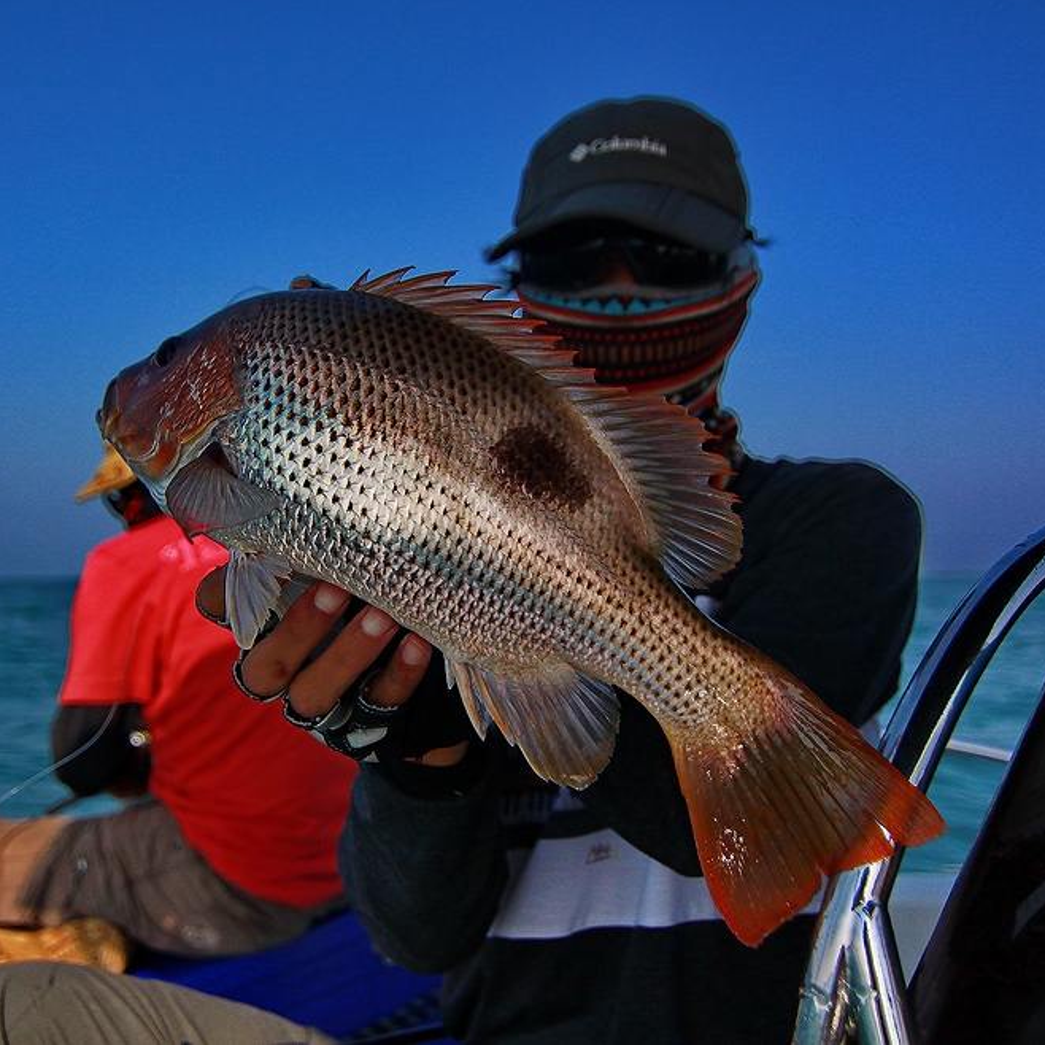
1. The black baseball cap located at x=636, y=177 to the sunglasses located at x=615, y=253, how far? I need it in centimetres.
~6.9 cm
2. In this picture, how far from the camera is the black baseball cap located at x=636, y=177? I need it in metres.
~1.016 m
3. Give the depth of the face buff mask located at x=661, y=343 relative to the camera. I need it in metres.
~0.967 m
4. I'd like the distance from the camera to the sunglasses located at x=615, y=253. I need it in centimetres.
~99.5 cm
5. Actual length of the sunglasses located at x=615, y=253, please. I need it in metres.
~0.159 m
